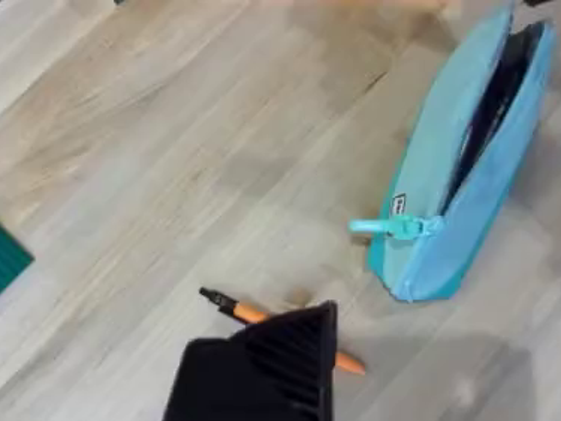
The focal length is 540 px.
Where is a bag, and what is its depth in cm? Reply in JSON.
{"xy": [479, 114], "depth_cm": 37.9}
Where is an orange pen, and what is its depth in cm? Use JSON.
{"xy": [237, 312], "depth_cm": 43.2}
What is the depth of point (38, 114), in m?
0.475
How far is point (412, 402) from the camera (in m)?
0.424
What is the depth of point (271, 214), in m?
0.455
